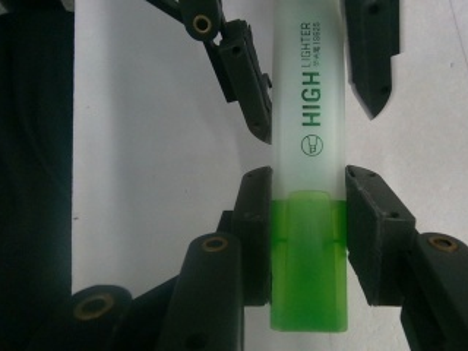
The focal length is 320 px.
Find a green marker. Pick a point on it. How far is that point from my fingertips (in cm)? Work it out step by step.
Where the fingertips would meet: at (305, 193), depth ≈ 11.2 cm
Green marker: at (309, 296), depth ≈ 7.8 cm
Ahead = object depth - fingertip depth = 7.8 - 11.2 = -3.4 cm
Right of the fingertips ≈ -0.2 cm
Down from the fingertips ≈ 2.3 cm
Distance = sqrt(ahead^2 + right^2 + down^2) = sqrt((-3.4)^2 + (-0.2)^2 + 2.3^2) = 4.1 cm
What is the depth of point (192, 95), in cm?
15.6
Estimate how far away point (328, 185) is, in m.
0.084
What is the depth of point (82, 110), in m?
0.152
